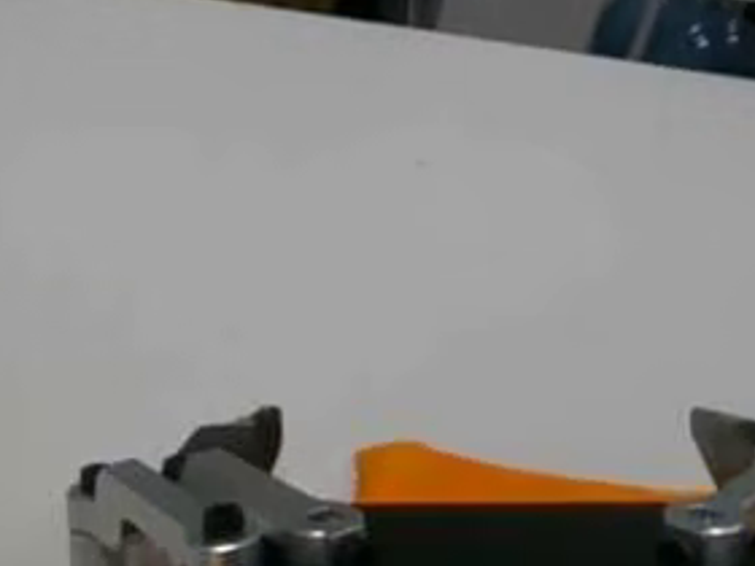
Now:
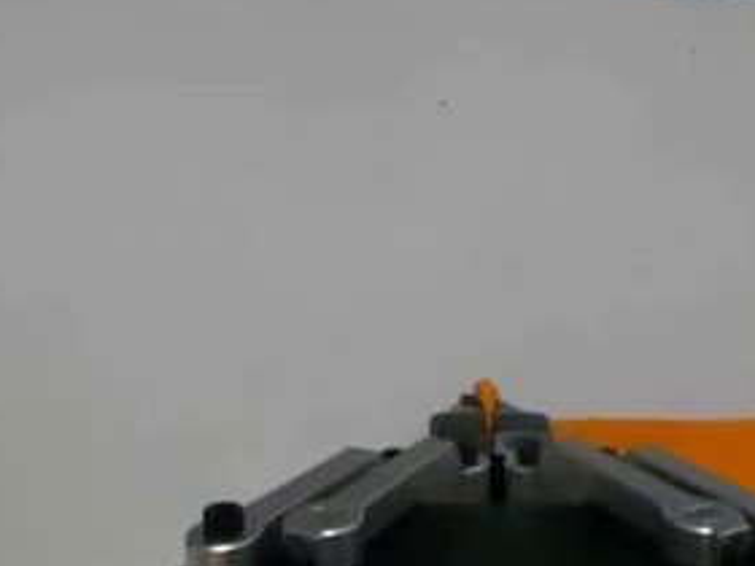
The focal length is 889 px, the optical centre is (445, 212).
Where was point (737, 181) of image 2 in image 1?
[691, 261]
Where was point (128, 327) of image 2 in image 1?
[104, 363]
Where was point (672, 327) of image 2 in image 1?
[616, 400]
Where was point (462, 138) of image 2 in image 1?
[436, 199]
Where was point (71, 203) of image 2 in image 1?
[59, 236]
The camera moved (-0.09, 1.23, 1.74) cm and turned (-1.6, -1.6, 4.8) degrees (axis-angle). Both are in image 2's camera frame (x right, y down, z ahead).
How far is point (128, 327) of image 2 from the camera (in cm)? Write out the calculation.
In image 1: (104, 363)
Lens distortion: small
Without the rotation = (104, 363) rotated by (1.6, 1.6, -4.8) degrees = (146, 363)
Shift in y = 363 − 327 = 36 px
Pixels from centre = 363 − 212 = 151 px
Depth = (focal length × move down − pixels from centre × move ahead) ÷ shift = (889 × 1.23 − 151 × 1.74) ÷ 36 = (1093.47 − 262.74) ÷ 36 = 830.73 ÷ 36 = 23.1 cm
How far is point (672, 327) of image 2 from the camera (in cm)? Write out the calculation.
In image 1: (616, 400)
Lens distortion: small
Without the rotation = (616, 400) rotated by (1.6, 1.6, -4.8) degrees = (655, 359)
Shift in y = 359 − 327 = 32 px
Pixels from centre = 359 − 212 = 147 px
Depth = (focal length × move down − pixels from centre × move ahead) ÷ shift = (889 × 1.23 − 147 × 1.74) ÷ 32 = (1093.47 − 255.78) ÷ 32 = 837.69 ÷ 32 = 26.2 cm
